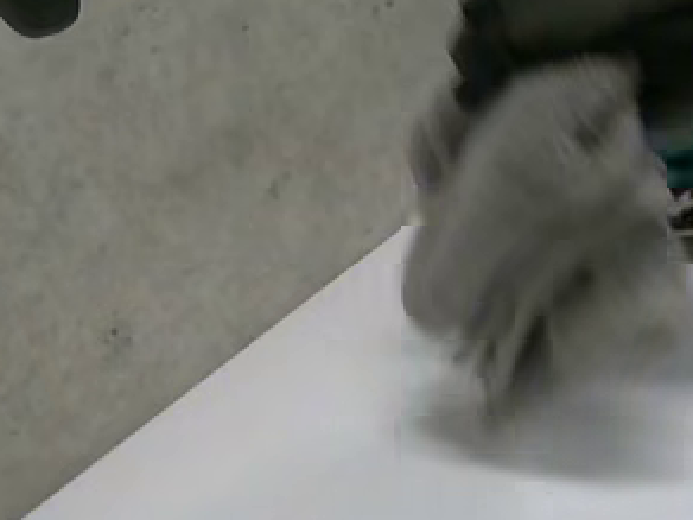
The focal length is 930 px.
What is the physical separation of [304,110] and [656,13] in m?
0.537

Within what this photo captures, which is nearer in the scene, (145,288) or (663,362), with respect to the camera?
(663,362)

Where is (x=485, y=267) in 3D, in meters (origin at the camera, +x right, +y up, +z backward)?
(0.063, -0.003, -0.421)

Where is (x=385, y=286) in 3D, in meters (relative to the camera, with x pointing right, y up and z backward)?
(0.035, -0.023, -0.816)

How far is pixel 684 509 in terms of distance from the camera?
40.3cm

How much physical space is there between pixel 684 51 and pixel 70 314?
510 mm

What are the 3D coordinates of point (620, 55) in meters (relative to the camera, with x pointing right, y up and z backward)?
(0.118, 0.088, -0.391)

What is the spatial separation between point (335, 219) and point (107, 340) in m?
0.260

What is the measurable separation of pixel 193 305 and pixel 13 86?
22.7 centimetres

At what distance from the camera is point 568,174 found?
390 millimetres

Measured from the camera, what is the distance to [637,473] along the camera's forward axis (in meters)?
0.438

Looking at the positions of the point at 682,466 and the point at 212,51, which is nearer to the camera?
the point at 682,466

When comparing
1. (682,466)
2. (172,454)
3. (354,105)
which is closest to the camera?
(682,466)

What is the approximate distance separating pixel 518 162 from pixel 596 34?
6.4 cm

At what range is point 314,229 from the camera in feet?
2.918

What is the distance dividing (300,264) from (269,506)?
0.353m

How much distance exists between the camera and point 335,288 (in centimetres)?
87.7

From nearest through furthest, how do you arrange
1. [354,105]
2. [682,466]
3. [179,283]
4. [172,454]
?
[682,466], [172,454], [179,283], [354,105]

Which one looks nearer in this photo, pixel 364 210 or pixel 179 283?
pixel 179 283

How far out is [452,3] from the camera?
1.028 metres

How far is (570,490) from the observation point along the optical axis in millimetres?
447

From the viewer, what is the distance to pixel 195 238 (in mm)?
804

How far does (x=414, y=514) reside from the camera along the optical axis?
1.587ft
